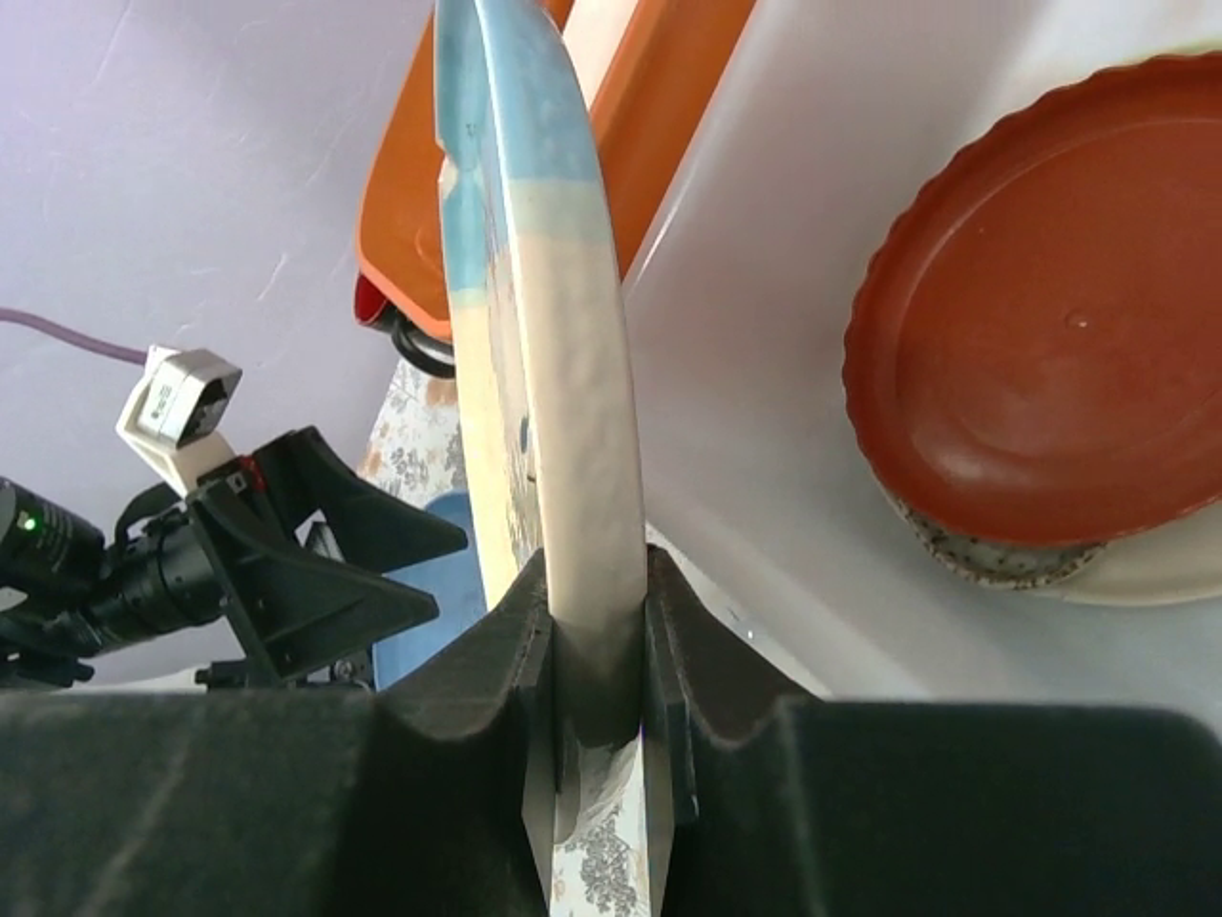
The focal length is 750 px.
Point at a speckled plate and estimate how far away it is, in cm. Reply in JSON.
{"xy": [993, 562], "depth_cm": 28.3}
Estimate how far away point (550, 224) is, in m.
0.099
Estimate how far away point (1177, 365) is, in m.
0.236
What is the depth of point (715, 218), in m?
0.302
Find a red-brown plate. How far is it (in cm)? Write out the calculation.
Location: (1041, 344)
Opposite edges: (1032, 104), (1032, 589)
Span in pixels = 589 − 104 = 485 px
Physical span ≈ 18.6 cm
Depth = focal length × physical span / span in pixels = 750 × 18.6 / 485 = 28.8 cm
